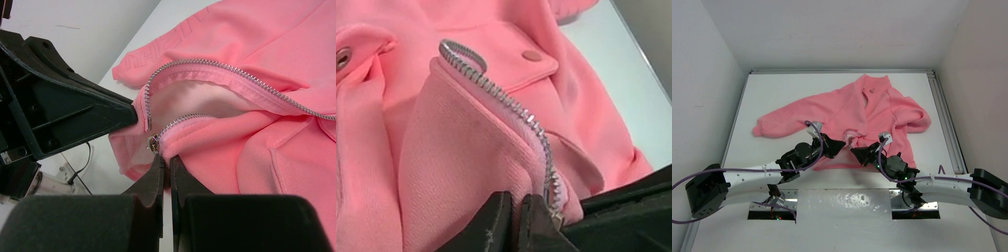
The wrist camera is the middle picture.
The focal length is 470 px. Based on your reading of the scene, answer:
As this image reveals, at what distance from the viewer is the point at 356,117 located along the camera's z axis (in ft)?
0.671

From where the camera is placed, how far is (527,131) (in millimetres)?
157

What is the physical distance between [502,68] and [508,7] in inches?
2.69

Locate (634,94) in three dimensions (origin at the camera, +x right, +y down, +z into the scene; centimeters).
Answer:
(16.9, -4.1, 59.3)

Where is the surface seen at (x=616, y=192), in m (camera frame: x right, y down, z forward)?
(0.051, 0.030, 0.204)

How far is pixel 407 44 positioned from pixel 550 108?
0.137 meters

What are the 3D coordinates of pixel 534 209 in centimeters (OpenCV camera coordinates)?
(0.8, 2.2, 12.4)

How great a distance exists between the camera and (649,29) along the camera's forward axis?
73.0cm

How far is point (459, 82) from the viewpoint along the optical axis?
168 mm

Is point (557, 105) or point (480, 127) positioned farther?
point (557, 105)

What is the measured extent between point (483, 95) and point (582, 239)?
0.238 feet

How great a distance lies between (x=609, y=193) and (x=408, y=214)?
0.286 feet

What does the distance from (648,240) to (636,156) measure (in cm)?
30.5

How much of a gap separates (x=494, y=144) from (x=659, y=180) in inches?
3.47

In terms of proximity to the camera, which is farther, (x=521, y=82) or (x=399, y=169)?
(x=521, y=82)

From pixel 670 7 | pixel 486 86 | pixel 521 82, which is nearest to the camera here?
pixel 486 86

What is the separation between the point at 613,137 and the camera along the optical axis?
463 mm

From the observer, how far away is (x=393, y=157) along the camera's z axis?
20.4 centimetres

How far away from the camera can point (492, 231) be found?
10.9 cm

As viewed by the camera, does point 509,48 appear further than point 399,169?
Yes

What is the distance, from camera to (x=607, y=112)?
0.470 metres

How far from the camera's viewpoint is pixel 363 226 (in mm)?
178

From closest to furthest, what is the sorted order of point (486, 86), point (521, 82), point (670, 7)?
point (486, 86)
point (521, 82)
point (670, 7)
